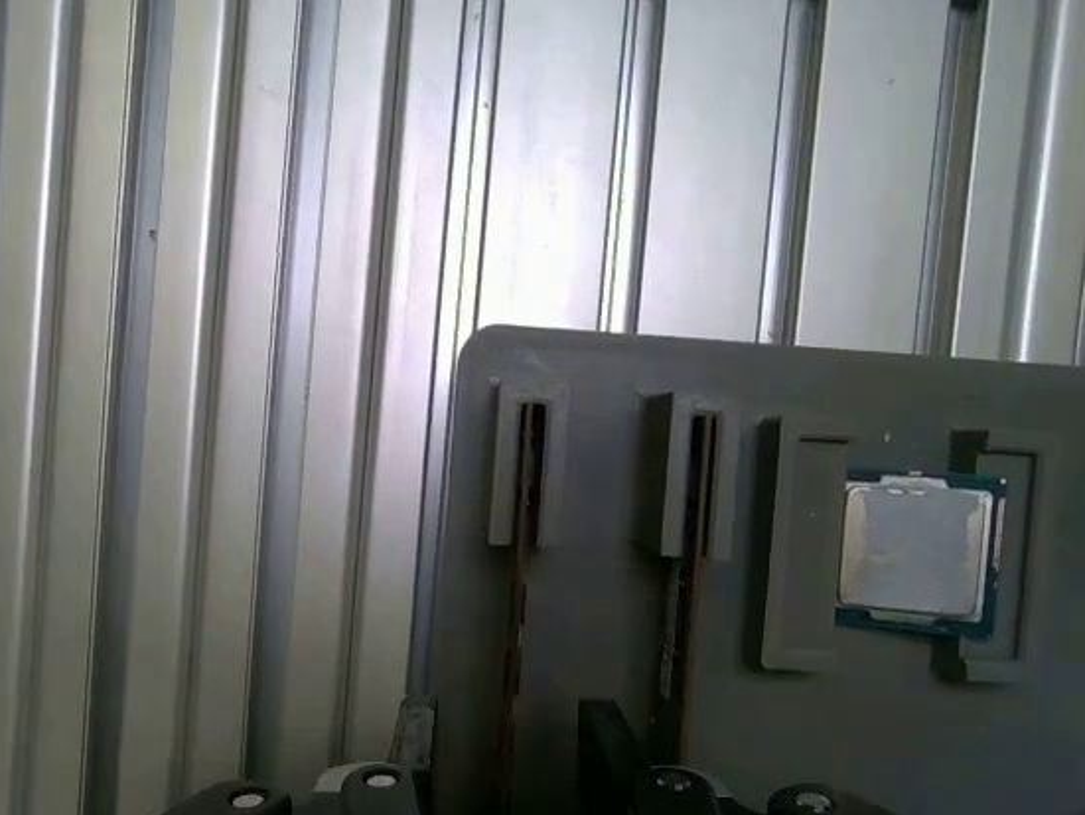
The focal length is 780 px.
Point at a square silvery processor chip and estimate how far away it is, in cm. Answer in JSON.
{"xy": [920, 533], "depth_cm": 17.5}
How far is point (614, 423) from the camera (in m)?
0.181
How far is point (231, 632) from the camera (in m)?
0.191
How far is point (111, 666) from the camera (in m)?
0.192
